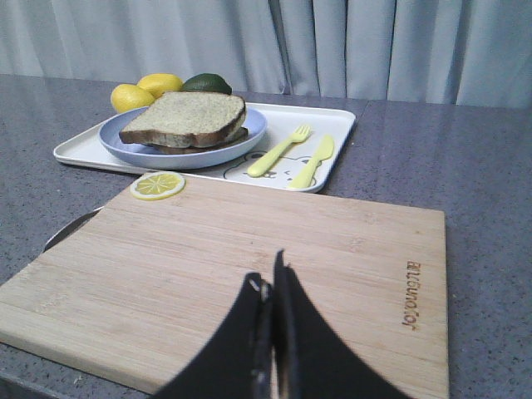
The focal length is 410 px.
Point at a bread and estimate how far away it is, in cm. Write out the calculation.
Location: (184, 120)
Edges: (132, 120), (244, 120)
Span in the image = 244 - 132 = 112 px
Physical span ≈ 14.6 cm
Distance from the camera = focal length · physical span / span in the image = 410 · 14.6 / 112 = 53.4 cm
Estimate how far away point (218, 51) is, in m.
0.783
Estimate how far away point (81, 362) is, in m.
0.267
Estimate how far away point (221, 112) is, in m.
0.505
